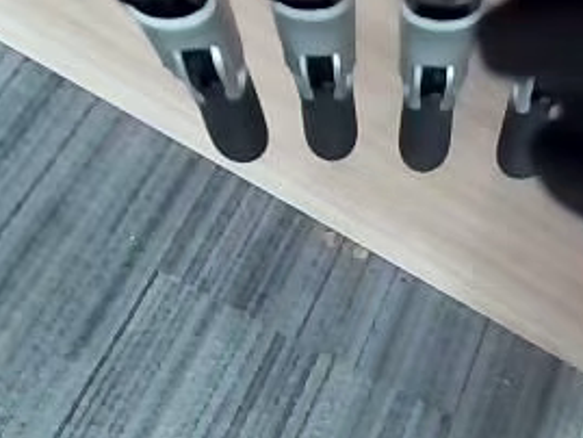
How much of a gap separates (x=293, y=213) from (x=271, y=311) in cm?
9.8

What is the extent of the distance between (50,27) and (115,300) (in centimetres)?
22.5

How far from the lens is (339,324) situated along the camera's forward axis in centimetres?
62.2

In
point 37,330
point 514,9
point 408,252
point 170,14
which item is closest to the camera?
point 514,9

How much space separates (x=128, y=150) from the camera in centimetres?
62.5

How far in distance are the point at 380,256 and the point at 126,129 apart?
0.257 metres

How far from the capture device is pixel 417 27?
13.1 cm

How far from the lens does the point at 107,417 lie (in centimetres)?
55.5

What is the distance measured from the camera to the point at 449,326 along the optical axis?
0.646 metres

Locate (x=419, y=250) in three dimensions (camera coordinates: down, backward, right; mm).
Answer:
(29, -620, 123)

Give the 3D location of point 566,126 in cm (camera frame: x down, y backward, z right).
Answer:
(-0.8, -5.4, 2.4)

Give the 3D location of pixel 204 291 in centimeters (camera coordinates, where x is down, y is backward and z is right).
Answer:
(6.5, -60.2, -7.4)

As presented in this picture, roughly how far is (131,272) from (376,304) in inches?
8.75

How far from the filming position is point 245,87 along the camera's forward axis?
0.160 m

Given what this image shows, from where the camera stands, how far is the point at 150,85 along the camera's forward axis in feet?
1.963

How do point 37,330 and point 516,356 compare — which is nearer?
point 37,330

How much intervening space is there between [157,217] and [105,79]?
12.2 centimetres

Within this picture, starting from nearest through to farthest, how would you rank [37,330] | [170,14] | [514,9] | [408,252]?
1. [514,9]
2. [170,14]
3. [37,330]
4. [408,252]

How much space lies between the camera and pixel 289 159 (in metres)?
0.604

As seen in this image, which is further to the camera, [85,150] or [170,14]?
[85,150]

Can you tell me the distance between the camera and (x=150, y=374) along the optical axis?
0.573m

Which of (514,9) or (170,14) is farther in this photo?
(170,14)

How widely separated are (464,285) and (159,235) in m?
0.290
